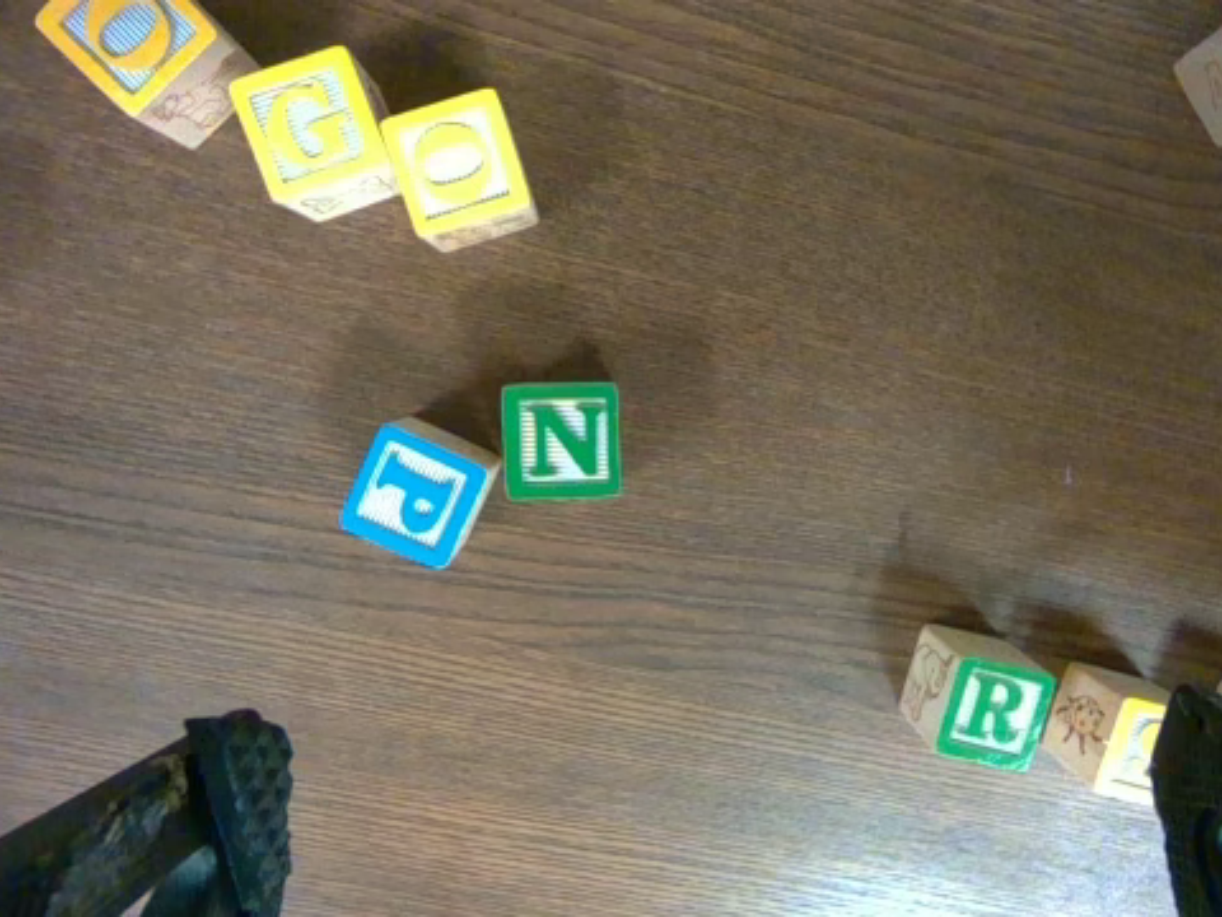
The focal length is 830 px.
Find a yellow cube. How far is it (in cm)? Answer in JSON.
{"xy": [449, 141], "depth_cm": 20.6}
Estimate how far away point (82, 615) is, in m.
0.239
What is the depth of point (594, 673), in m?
0.256
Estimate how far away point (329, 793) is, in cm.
25.2
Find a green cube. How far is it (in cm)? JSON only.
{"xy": [561, 419], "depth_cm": 21.6}
